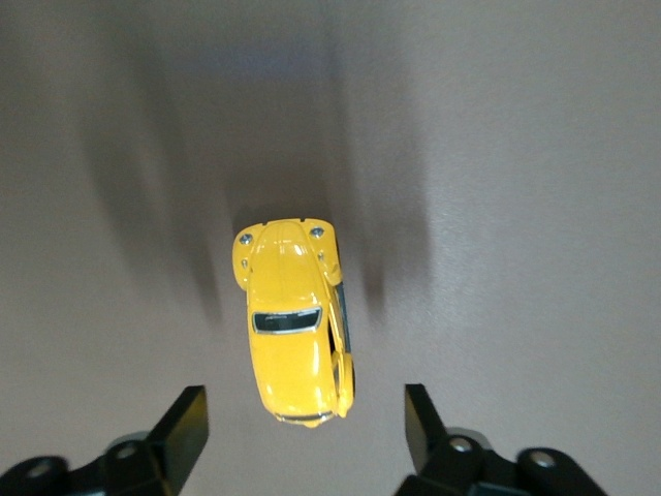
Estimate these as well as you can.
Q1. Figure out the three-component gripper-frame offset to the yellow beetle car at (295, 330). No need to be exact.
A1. left: 0 in, up: 1 in, back: 0 in

